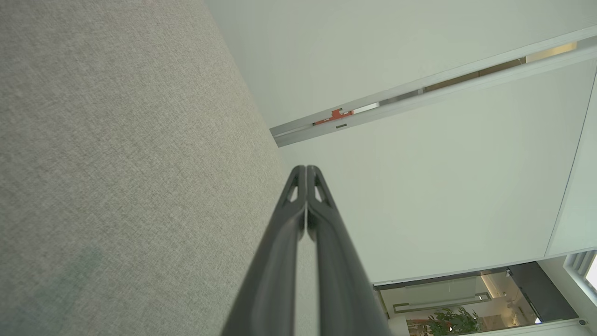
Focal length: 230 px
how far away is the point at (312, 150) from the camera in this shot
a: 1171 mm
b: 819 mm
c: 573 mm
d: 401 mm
b: 819 mm
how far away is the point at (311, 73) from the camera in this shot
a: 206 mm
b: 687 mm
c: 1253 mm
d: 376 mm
b: 687 mm
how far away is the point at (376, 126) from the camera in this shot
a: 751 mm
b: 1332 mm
a: 751 mm
